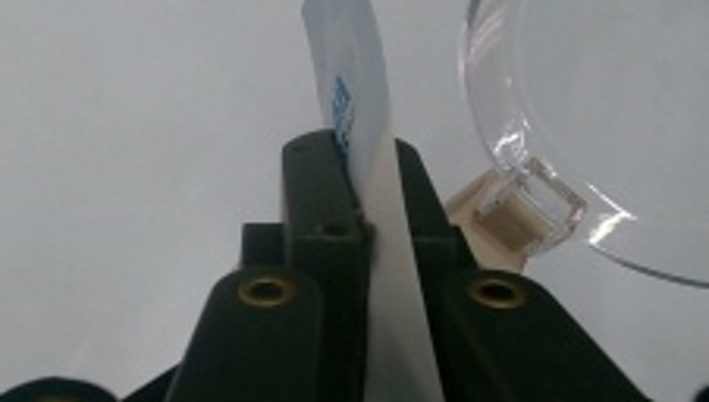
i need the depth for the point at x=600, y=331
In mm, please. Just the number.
270
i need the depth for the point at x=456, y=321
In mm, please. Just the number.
77
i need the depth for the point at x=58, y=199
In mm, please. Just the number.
224
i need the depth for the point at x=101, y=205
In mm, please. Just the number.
228
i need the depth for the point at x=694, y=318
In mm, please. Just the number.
284
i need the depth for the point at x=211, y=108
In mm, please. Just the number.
250
